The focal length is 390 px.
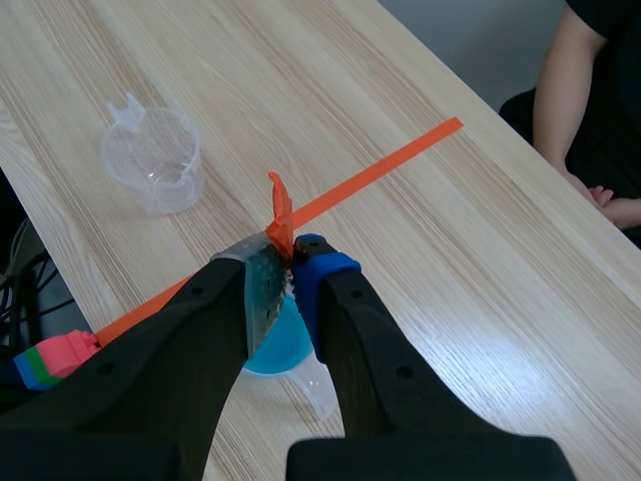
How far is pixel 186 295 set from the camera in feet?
0.290

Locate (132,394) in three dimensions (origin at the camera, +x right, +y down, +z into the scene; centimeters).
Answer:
(-3.1, 2.5, 6.1)

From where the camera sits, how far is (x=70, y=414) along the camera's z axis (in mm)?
54

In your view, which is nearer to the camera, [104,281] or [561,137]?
[104,281]

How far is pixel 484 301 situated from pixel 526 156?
238 millimetres

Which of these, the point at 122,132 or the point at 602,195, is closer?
the point at 122,132

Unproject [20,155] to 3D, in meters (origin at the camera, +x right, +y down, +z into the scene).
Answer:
(-0.361, -0.097, 0.456)

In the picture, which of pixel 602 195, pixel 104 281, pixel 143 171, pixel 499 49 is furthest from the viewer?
pixel 499 49

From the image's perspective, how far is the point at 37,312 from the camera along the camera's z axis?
574 millimetres

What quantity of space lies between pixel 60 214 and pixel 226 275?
0.435 metres

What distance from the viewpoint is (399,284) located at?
1.501ft

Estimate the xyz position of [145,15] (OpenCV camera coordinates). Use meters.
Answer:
(-0.267, -0.328, 0.569)

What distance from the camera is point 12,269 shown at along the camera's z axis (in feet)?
3.503

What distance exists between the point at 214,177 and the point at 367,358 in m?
0.445

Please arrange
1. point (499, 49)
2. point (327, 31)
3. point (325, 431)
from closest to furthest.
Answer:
point (325, 431) → point (327, 31) → point (499, 49)

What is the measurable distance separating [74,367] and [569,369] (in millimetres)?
519

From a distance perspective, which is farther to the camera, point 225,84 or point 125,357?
point 225,84

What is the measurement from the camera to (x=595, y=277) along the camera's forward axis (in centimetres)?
49.9

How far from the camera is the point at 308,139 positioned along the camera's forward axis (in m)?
0.520

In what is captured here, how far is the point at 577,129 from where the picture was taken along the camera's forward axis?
28.31 inches

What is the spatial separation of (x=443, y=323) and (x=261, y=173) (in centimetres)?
28.1

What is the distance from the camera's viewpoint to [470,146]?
0.554 m

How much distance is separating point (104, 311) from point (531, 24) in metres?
1.053
